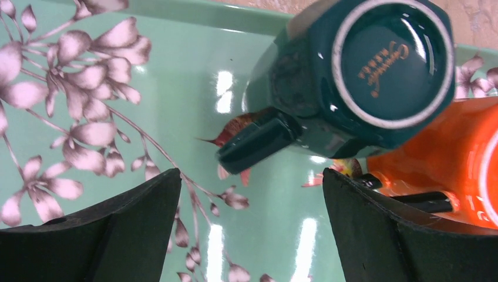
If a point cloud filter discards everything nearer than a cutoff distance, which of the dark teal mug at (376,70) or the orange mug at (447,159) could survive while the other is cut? The orange mug.
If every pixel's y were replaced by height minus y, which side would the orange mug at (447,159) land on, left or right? Right.
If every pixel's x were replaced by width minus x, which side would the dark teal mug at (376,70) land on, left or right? Left.
